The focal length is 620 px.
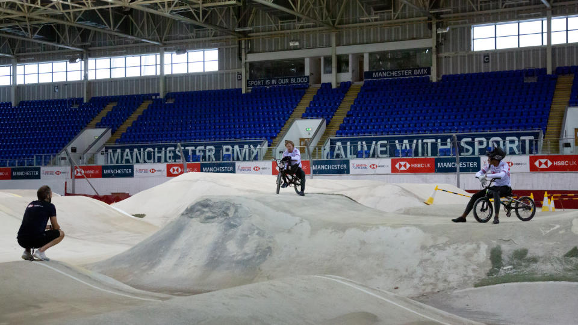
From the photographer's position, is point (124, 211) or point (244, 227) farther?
point (124, 211)

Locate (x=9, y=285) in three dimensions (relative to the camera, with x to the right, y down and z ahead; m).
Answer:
(-3.93, 1.73, 8.75)

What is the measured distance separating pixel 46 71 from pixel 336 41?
24.9 metres

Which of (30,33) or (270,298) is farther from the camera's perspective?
(30,33)

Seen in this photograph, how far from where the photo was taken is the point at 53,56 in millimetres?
50594

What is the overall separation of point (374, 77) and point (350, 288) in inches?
1343

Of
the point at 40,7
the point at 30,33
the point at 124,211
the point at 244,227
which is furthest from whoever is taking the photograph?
the point at 30,33

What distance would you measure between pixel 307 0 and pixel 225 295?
3354 centimetres

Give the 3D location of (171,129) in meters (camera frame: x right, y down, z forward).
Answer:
(-8.03, -2.24, 42.38)

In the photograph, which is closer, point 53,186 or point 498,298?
point 498,298

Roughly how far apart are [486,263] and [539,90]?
28734mm

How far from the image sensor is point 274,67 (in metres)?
45.0

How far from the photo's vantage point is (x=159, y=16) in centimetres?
4562

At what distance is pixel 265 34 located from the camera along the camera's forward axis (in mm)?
44062

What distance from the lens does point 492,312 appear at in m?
9.27

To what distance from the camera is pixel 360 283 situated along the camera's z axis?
9938 mm

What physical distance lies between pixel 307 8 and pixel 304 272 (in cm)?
3222

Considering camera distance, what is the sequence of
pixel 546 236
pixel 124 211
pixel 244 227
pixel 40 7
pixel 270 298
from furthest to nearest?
pixel 40 7 → pixel 124 211 → pixel 244 227 → pixel 546 236 → pixel 270 298

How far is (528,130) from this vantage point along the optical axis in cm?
3053

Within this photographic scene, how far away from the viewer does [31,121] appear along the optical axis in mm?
47781

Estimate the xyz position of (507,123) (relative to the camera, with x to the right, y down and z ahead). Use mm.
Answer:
(11757, -2086, 33375)

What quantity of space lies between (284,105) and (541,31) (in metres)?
16.8

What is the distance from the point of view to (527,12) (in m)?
37.8
